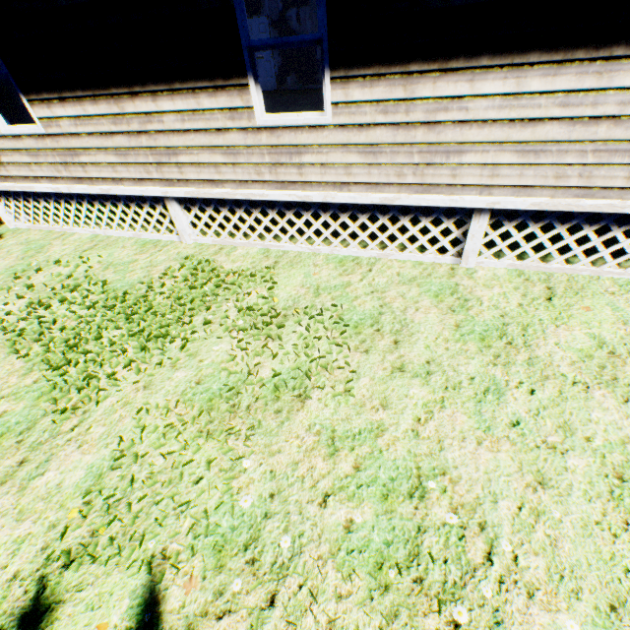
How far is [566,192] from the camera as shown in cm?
374

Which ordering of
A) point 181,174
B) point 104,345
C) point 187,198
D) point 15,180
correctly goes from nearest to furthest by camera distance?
point 104,345
point 181,174
point 187,198
point 15,180

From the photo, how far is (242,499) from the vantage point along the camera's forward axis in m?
2.65

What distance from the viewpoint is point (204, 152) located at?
186 inches

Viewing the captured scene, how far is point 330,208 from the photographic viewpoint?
191 inches

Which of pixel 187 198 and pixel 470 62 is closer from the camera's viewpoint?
pixel 470 62

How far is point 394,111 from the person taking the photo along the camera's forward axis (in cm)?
370

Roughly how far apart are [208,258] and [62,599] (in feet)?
15.0

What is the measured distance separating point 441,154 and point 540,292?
225cm

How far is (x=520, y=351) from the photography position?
3.54 metres

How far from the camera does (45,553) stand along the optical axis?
2.54m

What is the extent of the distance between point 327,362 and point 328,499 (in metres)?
1.44

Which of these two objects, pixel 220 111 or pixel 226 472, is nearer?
pixel 226 472

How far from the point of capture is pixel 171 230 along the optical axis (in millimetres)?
6602

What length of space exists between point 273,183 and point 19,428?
171 inches

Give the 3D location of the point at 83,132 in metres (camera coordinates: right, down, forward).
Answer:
(-3.77, -2.97, 5.12)

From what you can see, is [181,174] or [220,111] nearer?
[220,111]

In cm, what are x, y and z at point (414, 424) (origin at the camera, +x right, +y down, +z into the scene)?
(96, 106, 303)

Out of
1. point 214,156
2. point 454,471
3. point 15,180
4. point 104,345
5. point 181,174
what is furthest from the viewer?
point 15,180

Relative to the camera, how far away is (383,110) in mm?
3721

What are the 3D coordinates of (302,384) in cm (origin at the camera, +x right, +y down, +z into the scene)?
(-14, 77, 349)

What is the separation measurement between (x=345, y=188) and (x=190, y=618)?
471 centimetres

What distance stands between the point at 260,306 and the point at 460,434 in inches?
116
